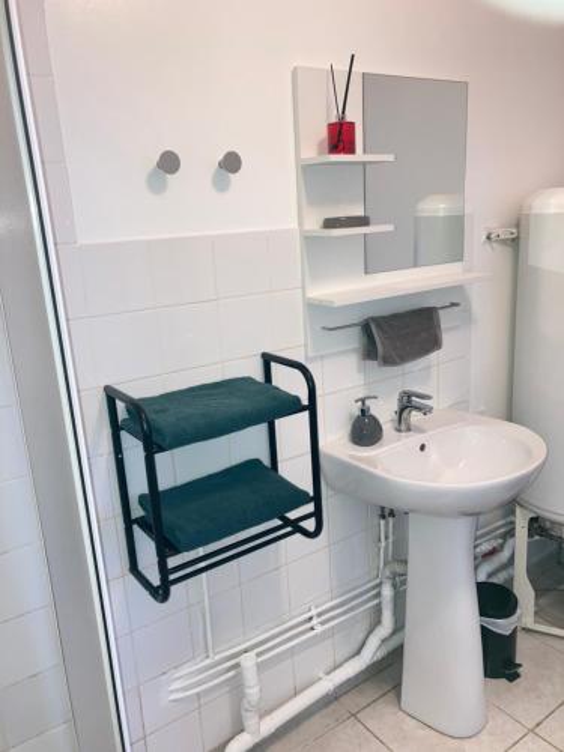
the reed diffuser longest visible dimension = 0.23 meters
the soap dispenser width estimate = 0.08 meters
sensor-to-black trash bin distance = 2.49 meters
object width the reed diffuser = 0.06 meters
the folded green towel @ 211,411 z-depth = 1.87 meters
